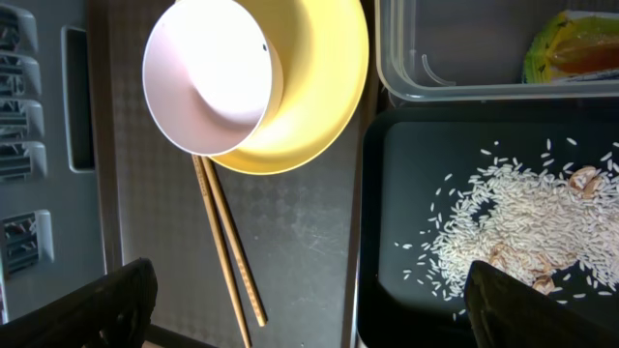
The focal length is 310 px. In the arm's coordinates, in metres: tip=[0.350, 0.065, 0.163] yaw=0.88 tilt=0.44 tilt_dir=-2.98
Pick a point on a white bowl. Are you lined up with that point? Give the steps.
White bowl: pixel (211, 66)
Spot straight below the gripper: (377, 188)
Error right in the image: about -0.151 m
Error up in the image: about 0.102 m
Image right, in the arm's axes = (cos(yaw), sin(yaw)) = (cos(0.88), sin(0.88)) = (0.637, 0.771)
Image up, in the arm's axes = (-sin(yaw), cos(yaw)) = (-0.771, 0.637)
Move = error right * image right + error up * image up = -0.151 * (0.637, 0.771) + 0.102 * (-0.771, 0.637) = (-0.175, -0.051) m
Target = tip + move = (0.350, 0.065) + (-0.175, -0.051) = (0.175, 0.014) m
Distance to move = sqrt((-0.175)^2 + (-0.051)^2) = 0.182 m
Lined up (within 0.02 m)? 0.182 >= 0.02, so no
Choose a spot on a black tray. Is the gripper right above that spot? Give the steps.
Black tray: pixel (424, 141)
Spot straight below the gripper: (377, 188)
Error right in the image: about 0.033 m
Error up in the image: about 0.037 m
Image right, in the arm's axes = (cos(yaw), sin(yaw)) = (cos(0.88), sin(0.88)) = (0.637, 0.771)
Image up, in the arm's axes = (-sin(yaw), cos(yaw)) = (-0.771, 0.637)
Move = error right * image right + error up * image up = 0.033 * (0.637, 0.771) + 0.037 * (-0.771, 0.637) = (-0.008, 0.049) m
Target = tip + move = (0.350, 0.065) + (-0.008, 0.049) = (0.342, 0.114) m
Distance to move = sqrt((-0.008)^2 + 0.049^2) = 0.050 m
Lined up (within 0.02 m)? 0.050 >= 0.02, so no
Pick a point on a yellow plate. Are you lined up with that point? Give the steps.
Yellow plate: pixel (314, 29)
Spot straight below the gripper: (377, 188)
Error right in the image: about -0.053 m
Error up in the image: about 0.125 m
Image right, in the arm's axes = (cos(yaw), sin(yaw)) = (cos(0.88), sin(0.88)) = (0.637, 0.771)
Image up, in the arm's axes = (-sin(yaw), cos(yaw)) = (-0.771, 0.637)
Move = error right * image right + error up * image up = -0.053 * (0.637, 0.771) + 0.125 * (-0.771, 0.637) = (-0.130, 0.039) m
Target = tip + move = (0.350, 0.065) + (-0.130, 0.039) = (0.220, 0.104) m
Distance to move = sqrt((-0.130)^2 + 0.039^2) = 0.136 m
Lined up (within 0.02 m)? 0.136 >= 0.02, so no
